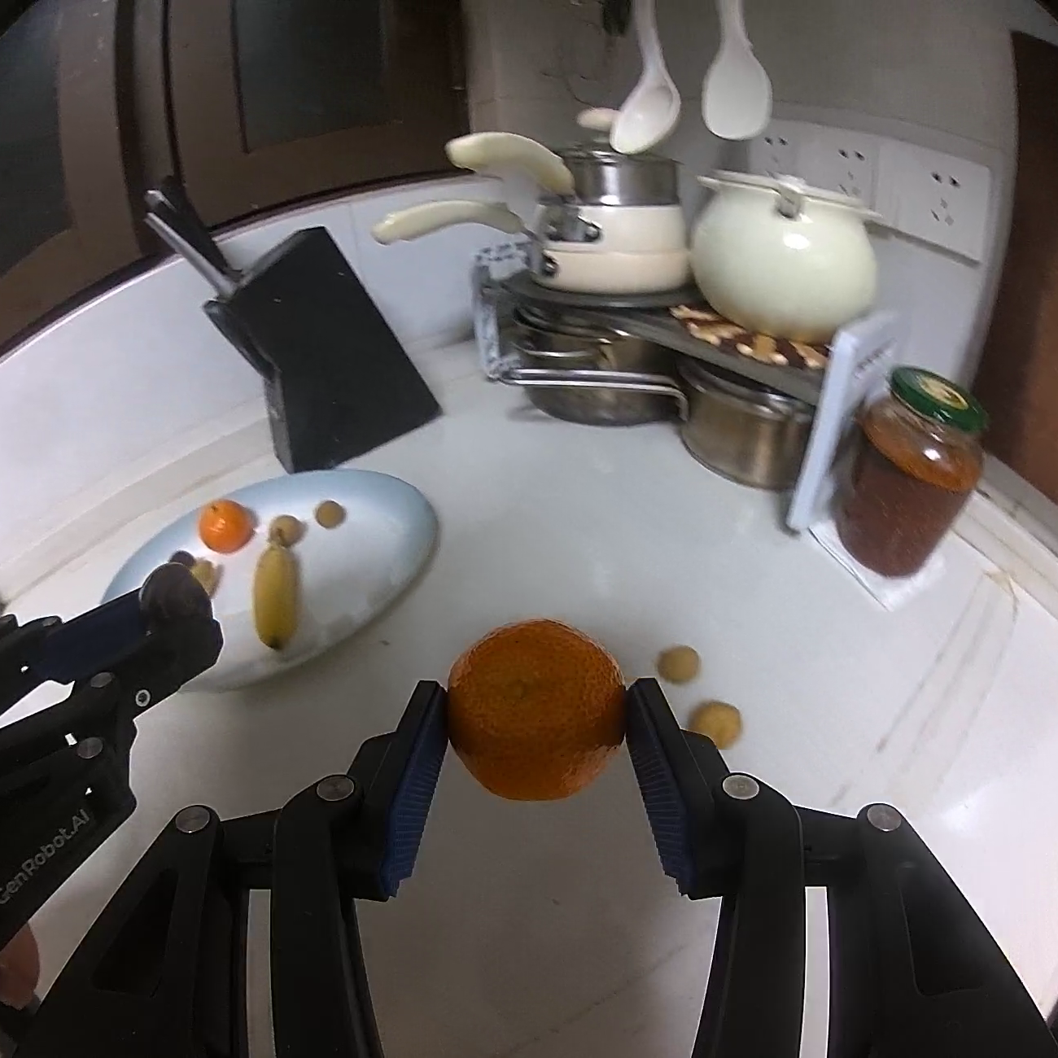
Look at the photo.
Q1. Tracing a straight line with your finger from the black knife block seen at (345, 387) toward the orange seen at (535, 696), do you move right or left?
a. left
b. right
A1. b. right

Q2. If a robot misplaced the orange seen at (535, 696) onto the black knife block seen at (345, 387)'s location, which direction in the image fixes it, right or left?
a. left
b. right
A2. b. right

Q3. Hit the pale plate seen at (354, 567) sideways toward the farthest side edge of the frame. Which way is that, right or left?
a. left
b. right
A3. b. right

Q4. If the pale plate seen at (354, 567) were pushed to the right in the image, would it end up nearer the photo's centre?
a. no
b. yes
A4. b. yes

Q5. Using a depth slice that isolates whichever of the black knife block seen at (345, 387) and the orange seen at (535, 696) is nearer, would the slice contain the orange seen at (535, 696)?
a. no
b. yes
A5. b. yes

